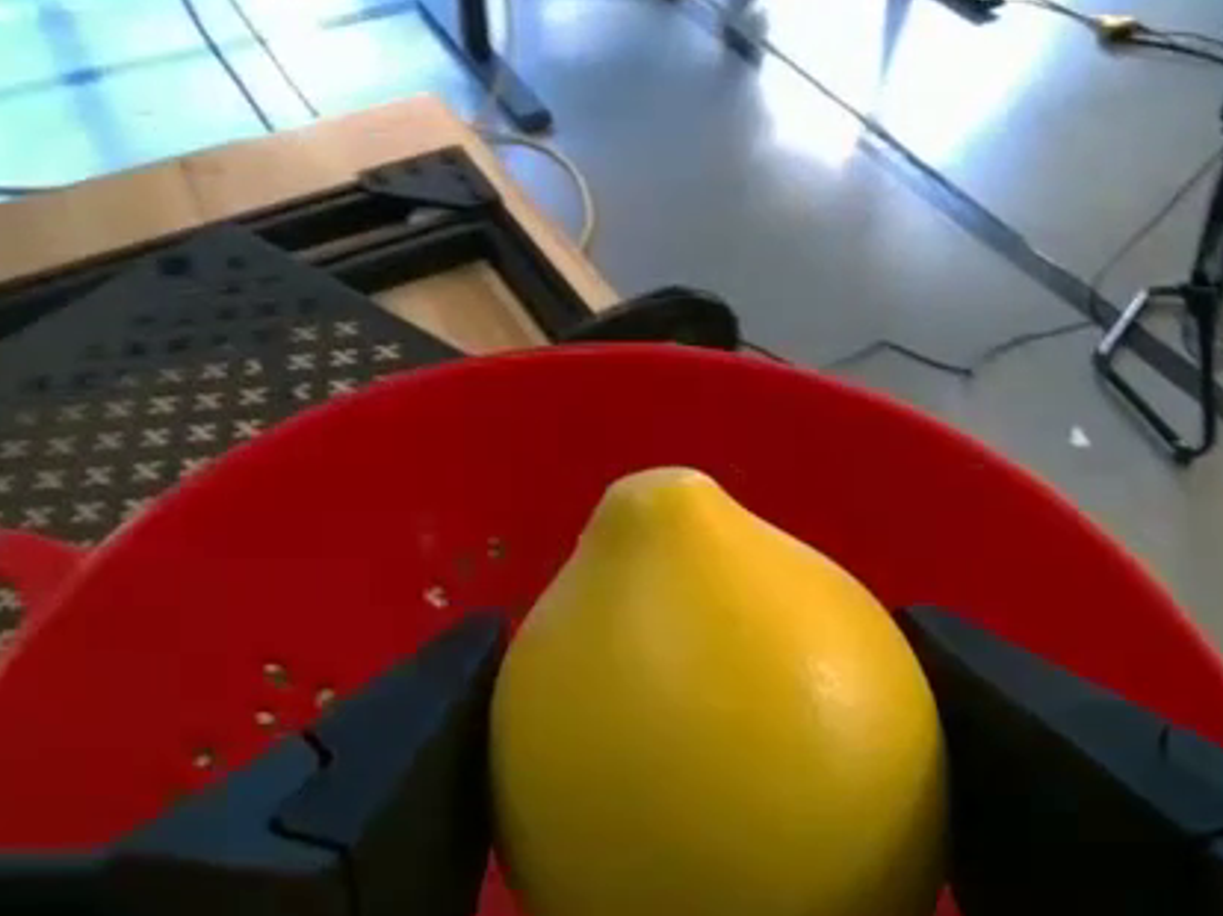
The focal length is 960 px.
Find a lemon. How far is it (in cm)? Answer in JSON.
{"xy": [716, 719], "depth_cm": 7.7}
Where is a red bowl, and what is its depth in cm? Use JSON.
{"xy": [225, 639], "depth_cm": 13.8}
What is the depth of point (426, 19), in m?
2.573
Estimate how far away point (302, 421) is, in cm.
14.1
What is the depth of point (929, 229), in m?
1.950
